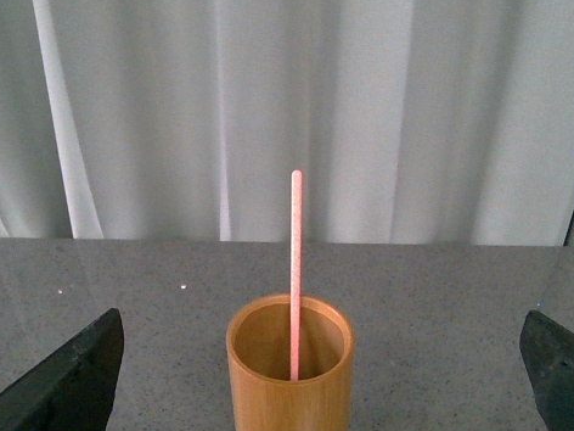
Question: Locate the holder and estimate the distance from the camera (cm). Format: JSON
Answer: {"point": [291, 427], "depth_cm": 30.0}

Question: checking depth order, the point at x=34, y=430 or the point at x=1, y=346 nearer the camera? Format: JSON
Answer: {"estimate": "point at x=34, y=430"}

